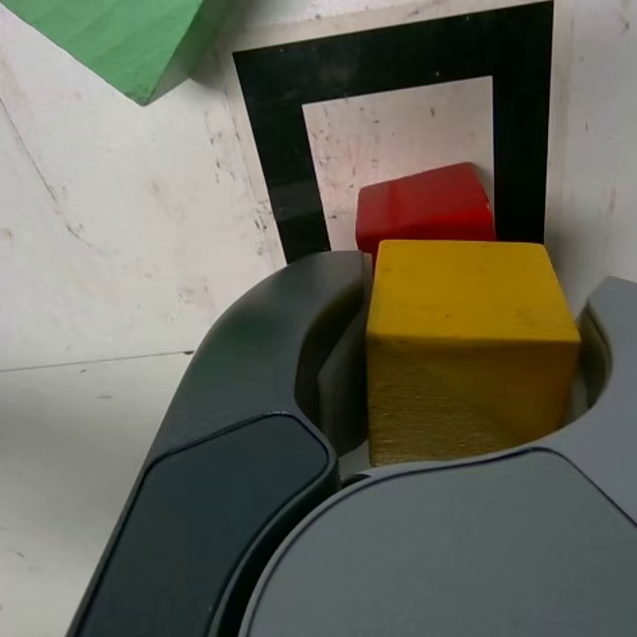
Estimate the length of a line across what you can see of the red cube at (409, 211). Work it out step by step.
Physical size ≈ 3.8 cm
Edges: (355, 219), (487, 200)
Apparent size = √((487 - 355)² + (219 - 200)²) = 133 px
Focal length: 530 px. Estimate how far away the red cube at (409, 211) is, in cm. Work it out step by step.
Distance = focal length × physical size / apparent size = 530 × 3.8 / 133 = 15.1 cm
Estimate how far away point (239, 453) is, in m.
0.071
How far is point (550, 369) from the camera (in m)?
0.095
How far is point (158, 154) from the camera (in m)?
0.174
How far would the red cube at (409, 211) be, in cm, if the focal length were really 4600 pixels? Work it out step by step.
Distance = focal length × physical size / apparent size = 4600 × 3.8 / 133 = 131.4 cm
